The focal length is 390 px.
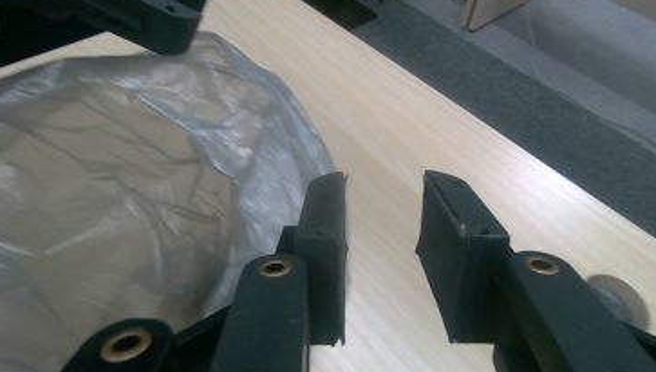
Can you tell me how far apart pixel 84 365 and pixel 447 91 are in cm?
145.4

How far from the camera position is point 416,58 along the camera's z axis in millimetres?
1480

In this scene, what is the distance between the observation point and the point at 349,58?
446 mm

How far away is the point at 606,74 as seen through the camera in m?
1.484

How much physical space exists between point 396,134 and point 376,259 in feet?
0.442

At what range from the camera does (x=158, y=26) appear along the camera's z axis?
0.526 ft

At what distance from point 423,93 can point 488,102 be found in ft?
3.520

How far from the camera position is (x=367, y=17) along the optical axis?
5.318 ft

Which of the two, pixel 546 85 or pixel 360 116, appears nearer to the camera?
pixel 360 116

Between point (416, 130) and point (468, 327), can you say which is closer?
point (468, 327)

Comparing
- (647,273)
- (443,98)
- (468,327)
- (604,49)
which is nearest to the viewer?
(468,327)

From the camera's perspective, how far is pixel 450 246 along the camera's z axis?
78mm

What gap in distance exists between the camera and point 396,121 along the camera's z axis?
1.277 ft

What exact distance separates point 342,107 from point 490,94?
116.5cm

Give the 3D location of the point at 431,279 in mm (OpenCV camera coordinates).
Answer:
(24, 22, 91)

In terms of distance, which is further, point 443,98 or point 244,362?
point 443,98

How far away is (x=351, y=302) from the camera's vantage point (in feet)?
0.926

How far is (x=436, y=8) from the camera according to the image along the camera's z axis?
1702 mm

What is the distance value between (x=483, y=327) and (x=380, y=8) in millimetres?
1801

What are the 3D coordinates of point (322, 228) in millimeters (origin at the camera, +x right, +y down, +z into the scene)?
(-1, 8, 78)

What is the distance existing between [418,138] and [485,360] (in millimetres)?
202

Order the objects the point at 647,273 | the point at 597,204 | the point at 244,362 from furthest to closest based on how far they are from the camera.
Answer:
the point at 597,204, the point at 647,273, the point at 244,362

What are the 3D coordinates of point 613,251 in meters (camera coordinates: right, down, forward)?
(0.235, 0.054, 0.310)
